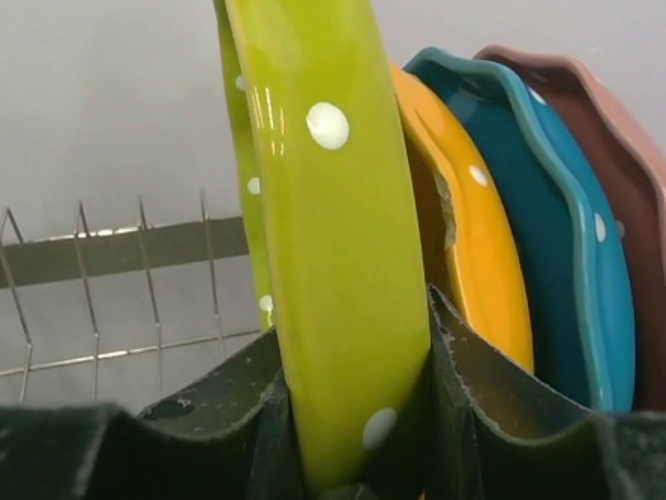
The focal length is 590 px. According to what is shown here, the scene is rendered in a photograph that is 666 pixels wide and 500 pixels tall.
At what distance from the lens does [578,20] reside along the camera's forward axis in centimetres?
35.7

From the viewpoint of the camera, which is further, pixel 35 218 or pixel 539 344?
pixel 35 218

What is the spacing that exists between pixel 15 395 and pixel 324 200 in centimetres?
41.1

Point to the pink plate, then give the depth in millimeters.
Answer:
(644, 237), 156 millimeters

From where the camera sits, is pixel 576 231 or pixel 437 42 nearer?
pixel 576 231

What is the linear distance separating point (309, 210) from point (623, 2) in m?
0.364

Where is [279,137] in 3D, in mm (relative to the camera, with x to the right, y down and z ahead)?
(-8, -17, 89)

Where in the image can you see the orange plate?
(470, 237)

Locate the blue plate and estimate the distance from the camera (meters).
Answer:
(552, 237), 0.155 meters

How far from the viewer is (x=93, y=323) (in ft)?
1.325

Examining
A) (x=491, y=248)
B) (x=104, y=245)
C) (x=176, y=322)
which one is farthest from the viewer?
(x=176, y=322)

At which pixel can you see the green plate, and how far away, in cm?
(314, 177), 9.0 cm

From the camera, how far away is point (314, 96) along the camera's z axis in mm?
91

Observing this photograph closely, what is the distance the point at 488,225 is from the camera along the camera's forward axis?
0.146 metres

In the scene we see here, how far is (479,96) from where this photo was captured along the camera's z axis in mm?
187

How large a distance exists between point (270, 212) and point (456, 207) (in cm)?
6.5

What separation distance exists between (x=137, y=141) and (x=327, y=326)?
0.894 ft

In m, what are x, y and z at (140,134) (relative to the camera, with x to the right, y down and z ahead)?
(-0.105, -0.064, 0.329)

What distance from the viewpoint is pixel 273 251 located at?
92 millimetres

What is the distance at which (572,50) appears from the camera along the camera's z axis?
370mm

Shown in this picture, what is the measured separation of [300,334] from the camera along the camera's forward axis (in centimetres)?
9.1
